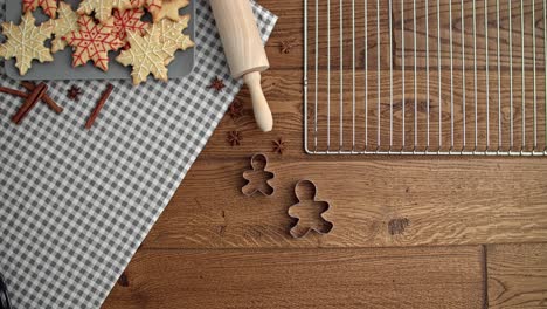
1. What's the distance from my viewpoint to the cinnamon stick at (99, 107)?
4.5 feet.
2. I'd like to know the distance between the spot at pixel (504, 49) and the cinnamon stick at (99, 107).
2.0 feet.
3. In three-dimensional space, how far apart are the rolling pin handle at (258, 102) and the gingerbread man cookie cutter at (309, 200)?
0.6 feet.
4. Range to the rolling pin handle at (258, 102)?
4.5 feet.
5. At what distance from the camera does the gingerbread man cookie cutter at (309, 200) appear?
4.8 feet.
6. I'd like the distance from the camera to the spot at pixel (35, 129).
4.5 feet.
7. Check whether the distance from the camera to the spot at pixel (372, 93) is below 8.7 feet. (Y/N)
Y.
